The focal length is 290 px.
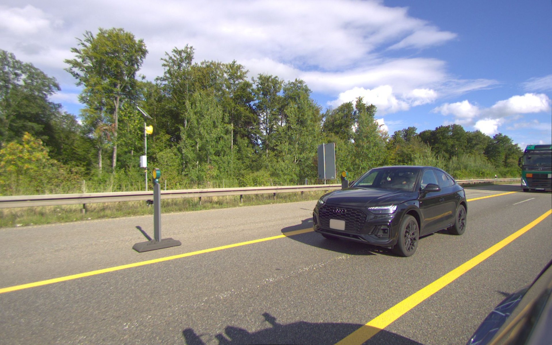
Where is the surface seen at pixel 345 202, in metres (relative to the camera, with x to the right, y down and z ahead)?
(1.38, 0.61, 5.43)

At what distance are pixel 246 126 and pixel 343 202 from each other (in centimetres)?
7141

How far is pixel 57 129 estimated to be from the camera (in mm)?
63502

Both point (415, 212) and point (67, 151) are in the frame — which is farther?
point (67, 151)

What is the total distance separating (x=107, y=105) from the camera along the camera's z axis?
49299 millimetres

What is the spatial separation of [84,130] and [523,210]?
57968 mm

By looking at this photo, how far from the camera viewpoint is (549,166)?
874 inches

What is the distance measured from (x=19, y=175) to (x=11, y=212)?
12285 mm

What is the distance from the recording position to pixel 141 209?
977 centimetres

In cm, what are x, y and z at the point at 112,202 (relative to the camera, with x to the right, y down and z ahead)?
(-593, 120, 1061)

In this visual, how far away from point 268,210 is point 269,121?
6465 cm

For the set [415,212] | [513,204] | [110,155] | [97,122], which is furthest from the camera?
[110,155]

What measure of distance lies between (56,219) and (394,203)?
8.91 meters

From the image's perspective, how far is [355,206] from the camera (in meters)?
5.14

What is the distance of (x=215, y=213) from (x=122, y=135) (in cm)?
2554

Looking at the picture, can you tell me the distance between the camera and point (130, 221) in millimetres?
8031

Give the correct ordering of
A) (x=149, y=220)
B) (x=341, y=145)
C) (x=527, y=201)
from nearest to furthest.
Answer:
(x=149, y=220)
(x=527, y=201)
(x=341, y=145)

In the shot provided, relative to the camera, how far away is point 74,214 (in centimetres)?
859

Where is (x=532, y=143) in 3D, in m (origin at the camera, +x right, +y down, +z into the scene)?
(22.82, -2.15, 25.00)

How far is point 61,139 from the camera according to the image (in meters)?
69.1

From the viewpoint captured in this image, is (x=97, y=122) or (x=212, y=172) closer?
(x=212, y=172)

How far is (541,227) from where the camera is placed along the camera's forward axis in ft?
25.1

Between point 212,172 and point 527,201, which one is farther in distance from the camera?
point 212,172
